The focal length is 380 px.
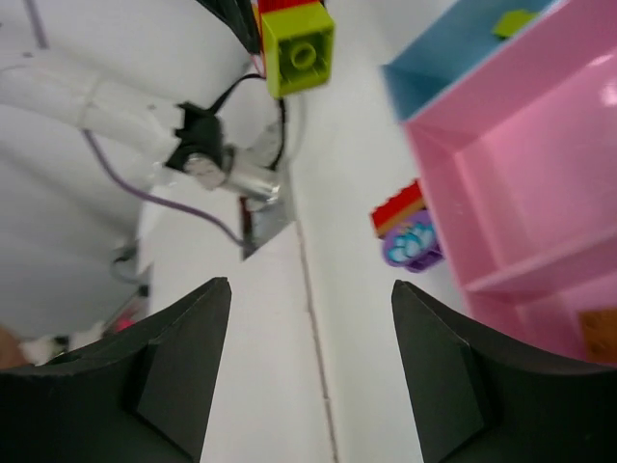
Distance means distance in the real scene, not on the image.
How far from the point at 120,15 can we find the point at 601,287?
32.79 inches

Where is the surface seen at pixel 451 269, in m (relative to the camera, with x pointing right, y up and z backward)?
(0.088, -0.022, -0.245)

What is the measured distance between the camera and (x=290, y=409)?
425 mm

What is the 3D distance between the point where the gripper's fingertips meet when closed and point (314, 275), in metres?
0.31

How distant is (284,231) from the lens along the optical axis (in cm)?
52.2

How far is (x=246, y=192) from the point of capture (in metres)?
0.55

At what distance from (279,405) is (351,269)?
18.3 cm

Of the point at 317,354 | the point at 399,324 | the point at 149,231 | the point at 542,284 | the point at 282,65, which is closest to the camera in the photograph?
the point at 399,324

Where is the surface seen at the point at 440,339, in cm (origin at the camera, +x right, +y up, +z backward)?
(3.2, -2.6, -9.6)

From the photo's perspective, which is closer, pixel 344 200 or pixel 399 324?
pixel 399 324

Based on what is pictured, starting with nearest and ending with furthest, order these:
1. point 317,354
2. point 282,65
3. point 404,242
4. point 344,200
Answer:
point 282,65, point 404,242, point 317,354, point 344,200

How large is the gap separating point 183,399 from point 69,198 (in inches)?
47.83

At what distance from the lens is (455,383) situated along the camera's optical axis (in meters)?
0.09

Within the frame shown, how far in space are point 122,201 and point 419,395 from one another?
3.940 feet

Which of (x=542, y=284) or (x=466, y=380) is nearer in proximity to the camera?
(x=466, y=380)

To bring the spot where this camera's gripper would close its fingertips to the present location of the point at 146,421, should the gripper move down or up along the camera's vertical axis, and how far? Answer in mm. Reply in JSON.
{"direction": "down", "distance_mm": 17}

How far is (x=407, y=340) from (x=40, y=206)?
4.223ft

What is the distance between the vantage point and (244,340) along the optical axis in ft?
1.73

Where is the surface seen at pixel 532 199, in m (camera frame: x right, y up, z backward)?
(0.166, 0.028, -0.288)

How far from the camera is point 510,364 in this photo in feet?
0.23

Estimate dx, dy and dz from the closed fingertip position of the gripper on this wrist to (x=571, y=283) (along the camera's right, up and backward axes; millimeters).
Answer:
(170, -9, -97)

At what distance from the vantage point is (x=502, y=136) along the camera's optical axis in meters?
0.32

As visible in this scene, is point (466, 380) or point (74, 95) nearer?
point (466, 380)

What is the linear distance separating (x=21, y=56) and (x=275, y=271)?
1.163ft

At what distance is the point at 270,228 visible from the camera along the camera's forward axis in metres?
0.55

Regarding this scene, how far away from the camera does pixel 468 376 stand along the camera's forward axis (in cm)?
7.9

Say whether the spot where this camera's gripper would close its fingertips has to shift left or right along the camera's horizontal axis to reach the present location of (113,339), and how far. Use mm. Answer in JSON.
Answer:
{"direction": "left", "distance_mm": 45}
